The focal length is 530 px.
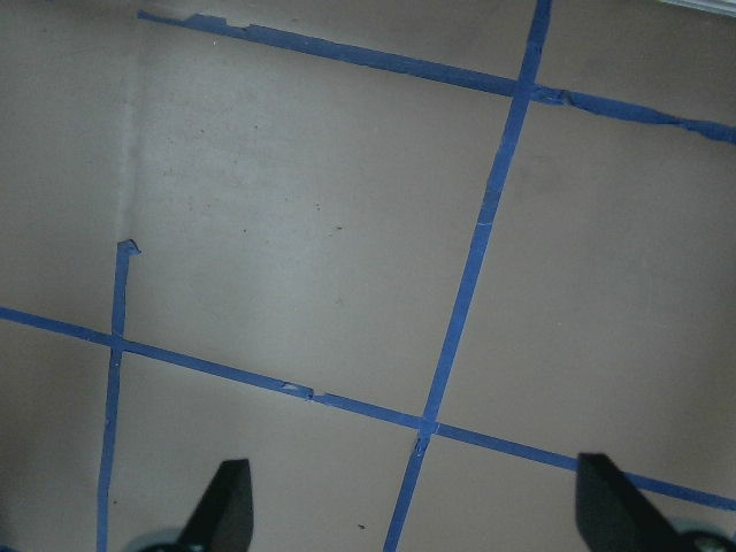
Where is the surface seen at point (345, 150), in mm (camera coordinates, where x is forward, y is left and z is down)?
(347, 18, -82)

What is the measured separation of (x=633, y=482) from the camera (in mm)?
382

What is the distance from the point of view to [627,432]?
372mm

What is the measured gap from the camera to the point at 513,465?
0.391m

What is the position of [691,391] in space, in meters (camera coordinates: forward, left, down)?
(0.358, -0.215, 0.079)

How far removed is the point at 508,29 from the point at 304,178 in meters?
0.156

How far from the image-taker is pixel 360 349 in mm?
383

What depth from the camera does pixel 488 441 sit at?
0.388 meters

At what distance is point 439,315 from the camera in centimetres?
36.8

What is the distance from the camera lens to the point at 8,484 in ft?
1.523

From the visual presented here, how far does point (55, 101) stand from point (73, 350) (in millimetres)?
187

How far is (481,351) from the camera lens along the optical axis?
14.60 inches

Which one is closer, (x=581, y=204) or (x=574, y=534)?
(x=581, y=204)

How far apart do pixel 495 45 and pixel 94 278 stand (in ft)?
1.063

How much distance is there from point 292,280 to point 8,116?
231 mm

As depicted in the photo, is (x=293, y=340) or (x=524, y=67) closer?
(x=524, y=67)

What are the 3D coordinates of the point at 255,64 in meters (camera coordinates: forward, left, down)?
(0.340, 0.075, -0.135)

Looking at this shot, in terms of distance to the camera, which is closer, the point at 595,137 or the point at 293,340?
the point at 595,137

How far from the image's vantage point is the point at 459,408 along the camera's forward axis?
0.385m

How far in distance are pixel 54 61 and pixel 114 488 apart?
33.7 centimetres

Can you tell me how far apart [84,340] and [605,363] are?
38.6 centimetres
